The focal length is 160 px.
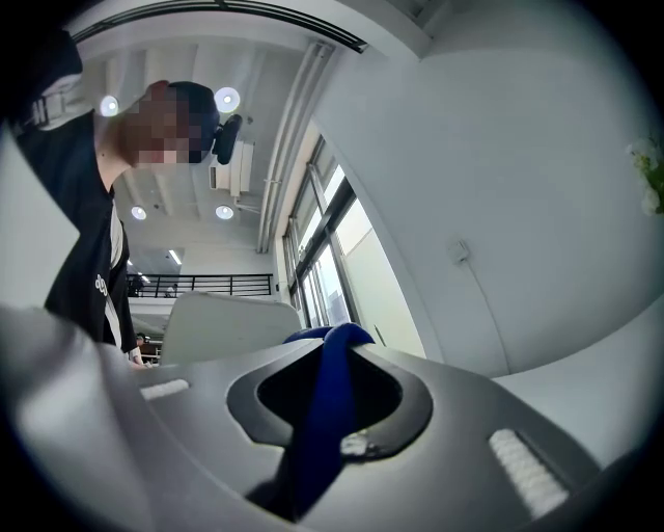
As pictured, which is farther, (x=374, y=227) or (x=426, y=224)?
(x=374, y=227)

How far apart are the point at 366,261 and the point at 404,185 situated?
90.8 centimetres

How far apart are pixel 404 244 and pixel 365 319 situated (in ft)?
3.400

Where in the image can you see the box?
[218, 323]

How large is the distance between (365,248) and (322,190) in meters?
1.619

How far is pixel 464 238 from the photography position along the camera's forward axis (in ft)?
1.845

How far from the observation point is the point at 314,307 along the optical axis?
8.511 feet

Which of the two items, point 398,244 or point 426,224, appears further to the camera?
point 398,244

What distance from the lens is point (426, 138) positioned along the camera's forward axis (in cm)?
65.0

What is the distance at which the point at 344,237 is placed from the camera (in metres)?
2.003

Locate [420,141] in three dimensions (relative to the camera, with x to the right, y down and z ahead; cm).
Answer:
(47.8, -68.6, 68.5)

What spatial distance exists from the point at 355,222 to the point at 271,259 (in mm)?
4567

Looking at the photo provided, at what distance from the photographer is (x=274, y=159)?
3.029 m

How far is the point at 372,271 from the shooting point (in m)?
1.530

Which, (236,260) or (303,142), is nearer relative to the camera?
(303,142)

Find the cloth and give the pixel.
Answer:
(323, 405)

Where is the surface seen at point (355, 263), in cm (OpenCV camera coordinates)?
(23.2, -1.4, 179.1)

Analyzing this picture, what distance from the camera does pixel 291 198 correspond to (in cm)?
390.2

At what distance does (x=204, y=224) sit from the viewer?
4.457 meters
